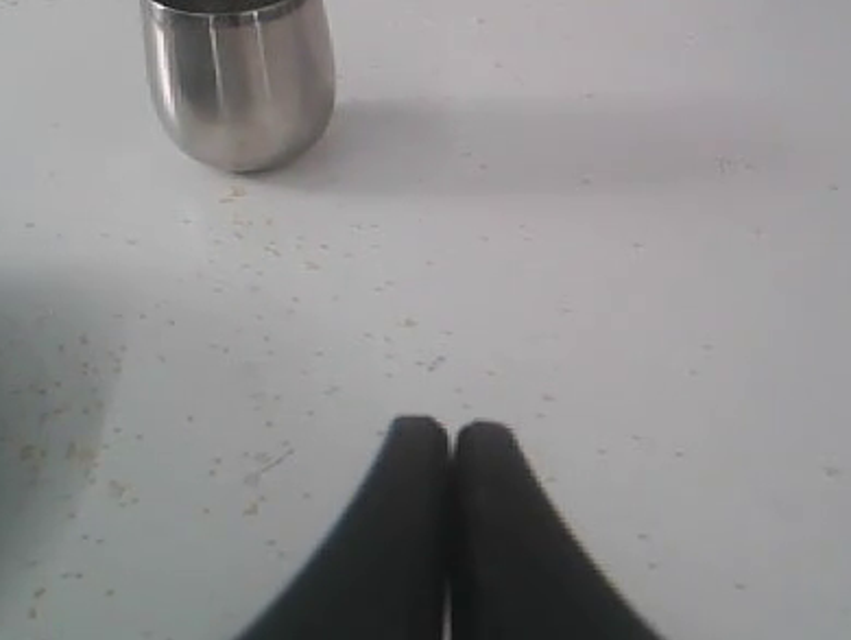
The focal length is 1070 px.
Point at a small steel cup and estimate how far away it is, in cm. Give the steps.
Pixel: (238, 42)
Edges: (150, 67), (330, 47)
Size in the image = sqrt((330 - 150)^2 + (67 - 47)^2) = 181 px
Real size: about 7.0 cm
Depth = focal length * real size / size in the image = 1070 * 7.0 / 181 = 41.4 cm
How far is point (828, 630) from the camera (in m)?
0.276
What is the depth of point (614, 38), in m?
0.534
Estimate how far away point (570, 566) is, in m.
0.087
